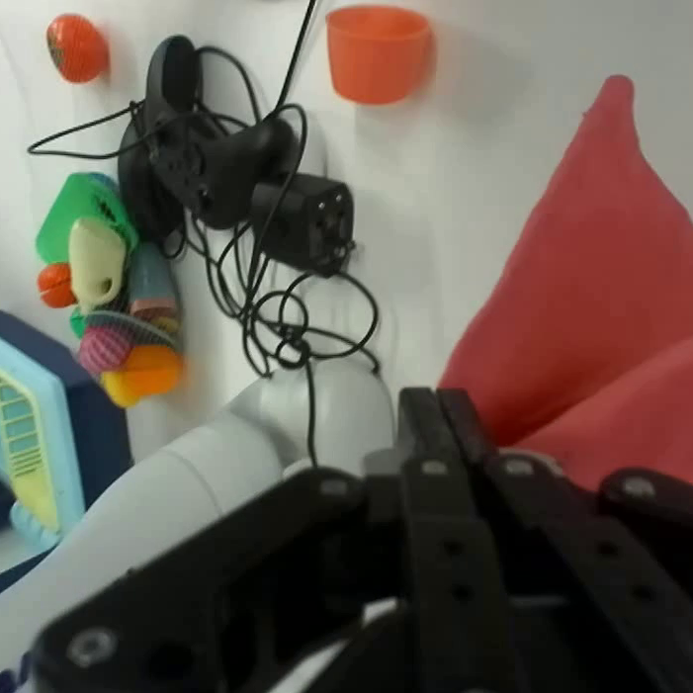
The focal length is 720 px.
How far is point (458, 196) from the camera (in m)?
0.435
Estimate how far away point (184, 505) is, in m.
0.432
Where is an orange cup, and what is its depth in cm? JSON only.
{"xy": [378, 58], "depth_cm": 40.0}
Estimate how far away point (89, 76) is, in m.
0.693
